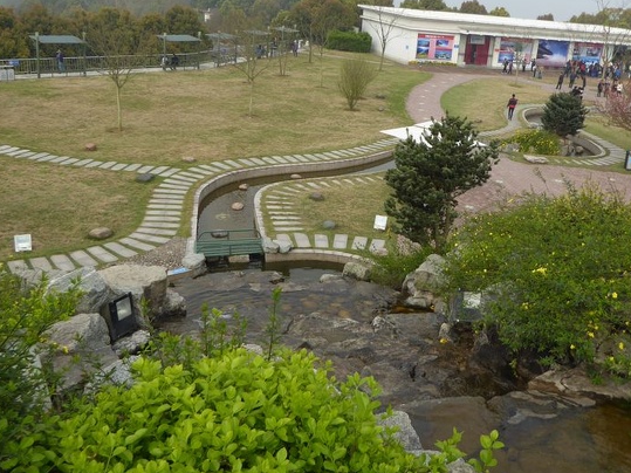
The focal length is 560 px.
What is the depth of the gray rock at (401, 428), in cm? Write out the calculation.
Edge pixels: (384, 414), (417, 451)
True span ≈ 36.6 cm
Apparent span = √((417 - 384)² + (451 - 414)²) = 50 px
Distance = focal length × true span / apparent span = 560 × 36.6 / 50 = 409.9 cm
